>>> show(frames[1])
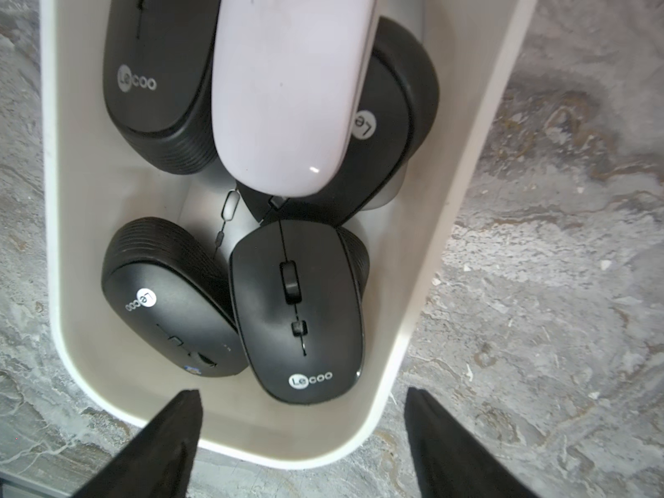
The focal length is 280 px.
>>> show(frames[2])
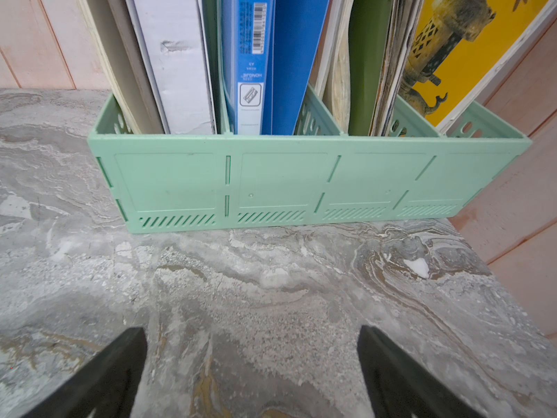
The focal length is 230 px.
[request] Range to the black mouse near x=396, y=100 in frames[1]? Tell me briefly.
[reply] I'd estimate 10.7 centimetres.
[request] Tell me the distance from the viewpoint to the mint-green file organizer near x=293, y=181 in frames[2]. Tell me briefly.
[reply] It's roughly 18.4 centimetres from the lens.
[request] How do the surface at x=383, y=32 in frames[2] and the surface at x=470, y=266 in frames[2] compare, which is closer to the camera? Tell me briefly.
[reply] The surface at x=383, y=32 in frames[2] is closer to the camera.
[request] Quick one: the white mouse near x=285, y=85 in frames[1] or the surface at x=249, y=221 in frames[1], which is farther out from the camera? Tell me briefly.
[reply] I'd go with the surface at x=249, y=221 in frames[1].
